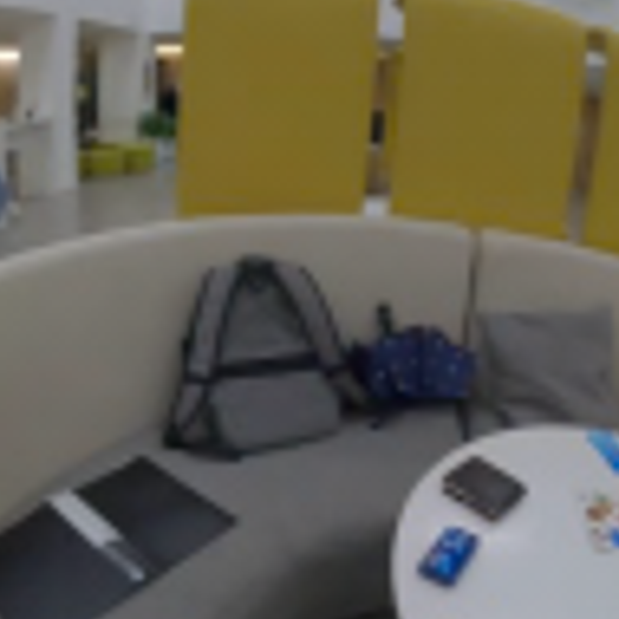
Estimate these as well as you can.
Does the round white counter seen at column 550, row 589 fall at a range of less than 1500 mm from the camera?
Yes
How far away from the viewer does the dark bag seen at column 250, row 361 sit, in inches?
53.4 in
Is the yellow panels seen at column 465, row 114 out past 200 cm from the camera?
No
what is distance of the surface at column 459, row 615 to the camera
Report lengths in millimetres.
616 mm
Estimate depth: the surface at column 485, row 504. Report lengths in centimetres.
79.7 cm
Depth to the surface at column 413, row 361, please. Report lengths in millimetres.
1465 mm
